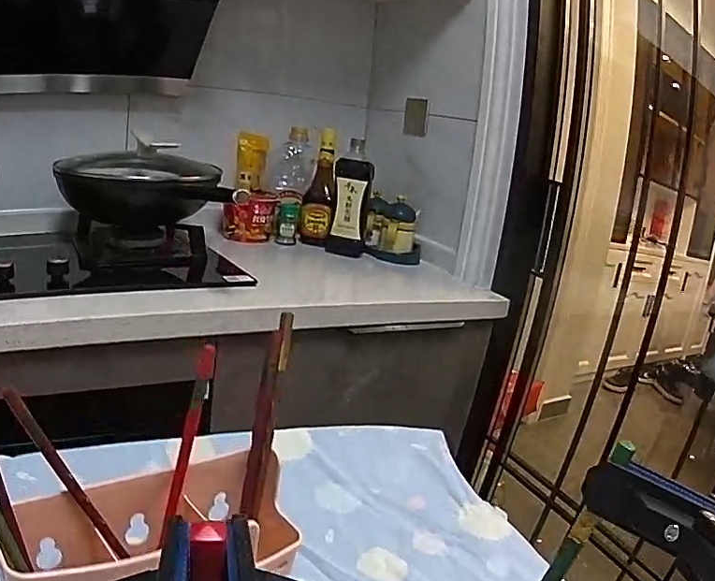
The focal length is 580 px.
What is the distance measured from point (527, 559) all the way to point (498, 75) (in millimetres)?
986

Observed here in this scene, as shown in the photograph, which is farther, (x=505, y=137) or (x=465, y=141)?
(x=465, y=141)

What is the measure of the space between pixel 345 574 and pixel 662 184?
3203 millimetres

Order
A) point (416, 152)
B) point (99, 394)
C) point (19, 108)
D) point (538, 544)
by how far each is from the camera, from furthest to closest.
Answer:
point (416, 152) > point (538, 544) > point (19, 108) > point (99, 394)

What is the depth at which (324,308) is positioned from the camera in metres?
0.95

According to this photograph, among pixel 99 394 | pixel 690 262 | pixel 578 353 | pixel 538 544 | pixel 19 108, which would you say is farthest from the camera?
pixel 690 262

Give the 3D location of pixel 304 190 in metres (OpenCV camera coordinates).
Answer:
(-0.122, -0.245, 1.398)

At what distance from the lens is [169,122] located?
1.29 metres

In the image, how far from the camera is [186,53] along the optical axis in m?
1.16

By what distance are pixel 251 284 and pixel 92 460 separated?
519 millimetres

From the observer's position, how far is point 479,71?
1.23m

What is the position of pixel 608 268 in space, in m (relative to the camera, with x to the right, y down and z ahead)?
(1.205, -0.138, 2.566)

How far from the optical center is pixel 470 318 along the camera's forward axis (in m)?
1.17

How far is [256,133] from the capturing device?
1421 millimetres

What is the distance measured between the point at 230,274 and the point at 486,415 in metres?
0.69

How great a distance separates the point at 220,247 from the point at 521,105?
727 mm

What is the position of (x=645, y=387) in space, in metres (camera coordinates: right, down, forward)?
(1.870, 0.523, 3.325)

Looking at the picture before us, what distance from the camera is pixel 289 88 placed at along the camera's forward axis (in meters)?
1.44

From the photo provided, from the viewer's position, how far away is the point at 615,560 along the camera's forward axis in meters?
1.00

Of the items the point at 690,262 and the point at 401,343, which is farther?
the point at 690,262

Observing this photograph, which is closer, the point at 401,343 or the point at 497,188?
the point at 401,343

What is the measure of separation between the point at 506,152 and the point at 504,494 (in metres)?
0.78

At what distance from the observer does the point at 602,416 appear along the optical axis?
1.13 metres
